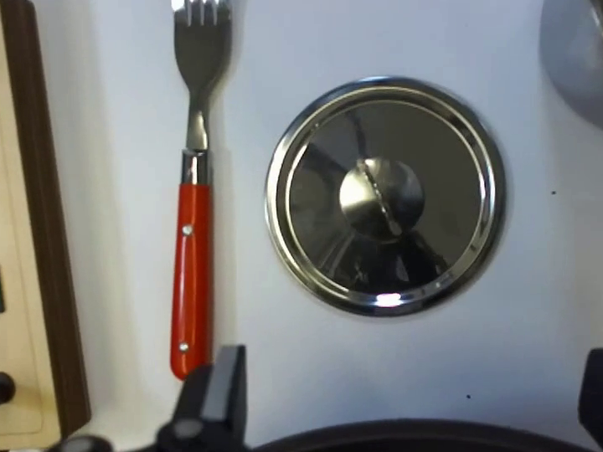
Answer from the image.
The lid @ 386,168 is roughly 98 millimeters across.
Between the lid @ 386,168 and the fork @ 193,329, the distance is 107 millimeters.
